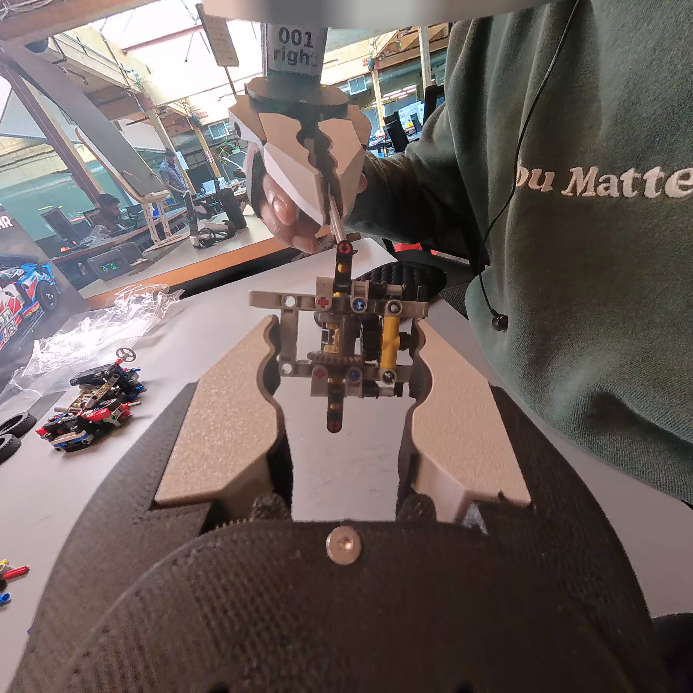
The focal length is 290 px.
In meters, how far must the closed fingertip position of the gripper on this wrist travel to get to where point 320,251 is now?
0.584

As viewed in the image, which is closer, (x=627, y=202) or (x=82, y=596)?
(x=82, y=596)

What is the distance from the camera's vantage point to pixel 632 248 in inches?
5.54

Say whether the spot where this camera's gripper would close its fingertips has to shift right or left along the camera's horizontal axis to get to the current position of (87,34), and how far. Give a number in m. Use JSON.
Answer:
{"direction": "left", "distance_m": 3.952}

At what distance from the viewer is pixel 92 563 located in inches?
2.00

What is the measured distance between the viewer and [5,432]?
0.366 meters

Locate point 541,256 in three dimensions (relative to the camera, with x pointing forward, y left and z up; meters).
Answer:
(0.185, -0.124, 0.057)

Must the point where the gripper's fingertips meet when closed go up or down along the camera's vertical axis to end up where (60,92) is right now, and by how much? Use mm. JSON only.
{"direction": "up", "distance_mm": 757}

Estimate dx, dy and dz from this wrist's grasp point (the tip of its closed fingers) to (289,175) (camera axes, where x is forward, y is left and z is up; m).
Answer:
(0.008, 0.032, 0.080)

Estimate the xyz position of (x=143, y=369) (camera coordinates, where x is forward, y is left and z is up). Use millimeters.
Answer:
(438, 305, -35)

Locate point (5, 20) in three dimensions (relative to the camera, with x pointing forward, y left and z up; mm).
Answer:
(3351, 3925, 3755)

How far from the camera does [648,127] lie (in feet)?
0.417

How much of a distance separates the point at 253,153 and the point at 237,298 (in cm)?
42.1

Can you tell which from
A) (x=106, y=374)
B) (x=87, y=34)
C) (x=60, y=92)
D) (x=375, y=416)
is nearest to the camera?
(x=375, y=416)

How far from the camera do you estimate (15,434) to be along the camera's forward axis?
14.63 inches

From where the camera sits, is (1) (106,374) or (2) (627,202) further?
(1) (106,374)

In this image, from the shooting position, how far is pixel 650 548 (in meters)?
0.139

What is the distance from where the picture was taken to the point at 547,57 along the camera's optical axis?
0.552 feet

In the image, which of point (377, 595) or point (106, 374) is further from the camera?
point (106, 374)

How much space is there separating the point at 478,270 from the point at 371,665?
1.301ft

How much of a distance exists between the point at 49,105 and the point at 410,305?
21.029 feet

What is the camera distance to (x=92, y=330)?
1.636 feet

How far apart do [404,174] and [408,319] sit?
17.2 centimetres

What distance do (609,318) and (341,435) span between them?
0.190 metres

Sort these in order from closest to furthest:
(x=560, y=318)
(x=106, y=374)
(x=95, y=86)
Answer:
(x=560, y=318)
(x=106, y=374)
(x=95, y=86)

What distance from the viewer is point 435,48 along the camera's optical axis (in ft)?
16.194

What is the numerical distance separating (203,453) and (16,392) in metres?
0.621
